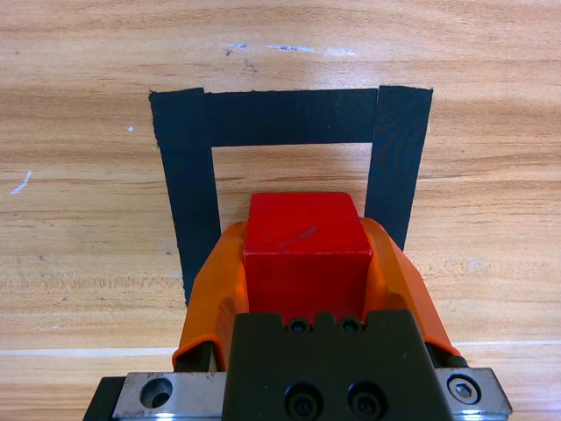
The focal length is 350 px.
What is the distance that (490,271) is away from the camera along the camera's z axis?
16.2 cm

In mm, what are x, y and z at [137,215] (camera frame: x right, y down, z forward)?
(-61, 1, 147)

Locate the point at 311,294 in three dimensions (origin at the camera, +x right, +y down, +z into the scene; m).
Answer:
(0.011, 0.027, 0.114)

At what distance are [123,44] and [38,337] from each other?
0.16 m

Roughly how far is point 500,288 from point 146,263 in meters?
0.17

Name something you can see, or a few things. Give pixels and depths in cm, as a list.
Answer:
- red cube (304,246): 10.8 cm

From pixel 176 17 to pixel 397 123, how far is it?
86 mm

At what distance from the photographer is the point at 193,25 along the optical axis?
11.4 centimetres

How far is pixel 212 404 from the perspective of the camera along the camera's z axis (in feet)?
0.24

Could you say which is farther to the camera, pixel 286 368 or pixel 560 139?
pixel 560 139

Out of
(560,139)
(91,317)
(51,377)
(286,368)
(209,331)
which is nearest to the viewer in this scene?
(286,368)

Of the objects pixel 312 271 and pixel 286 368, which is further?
pixel 312 271

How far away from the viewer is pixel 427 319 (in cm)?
9.0

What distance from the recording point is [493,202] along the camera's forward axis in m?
0.14

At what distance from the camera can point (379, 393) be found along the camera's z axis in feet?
0.21

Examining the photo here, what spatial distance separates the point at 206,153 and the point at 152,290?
0.248 feet

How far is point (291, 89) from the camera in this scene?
0.405 feet

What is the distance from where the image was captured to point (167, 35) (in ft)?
0.38
